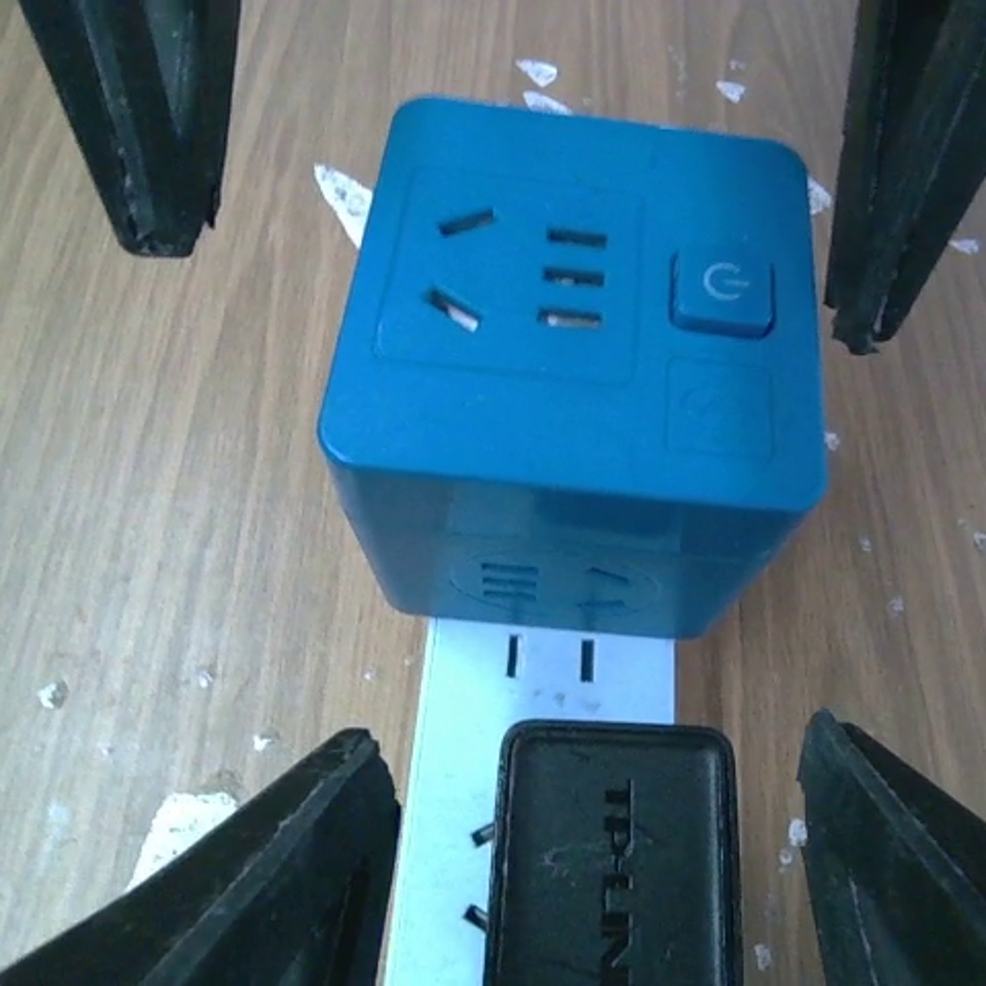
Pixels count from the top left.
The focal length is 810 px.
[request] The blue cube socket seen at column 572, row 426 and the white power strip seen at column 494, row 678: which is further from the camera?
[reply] The white power strip.
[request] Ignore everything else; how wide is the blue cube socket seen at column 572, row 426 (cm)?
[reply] 5.7 centimeters.
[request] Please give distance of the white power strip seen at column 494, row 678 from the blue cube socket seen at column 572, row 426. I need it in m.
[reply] 0.061 meters.
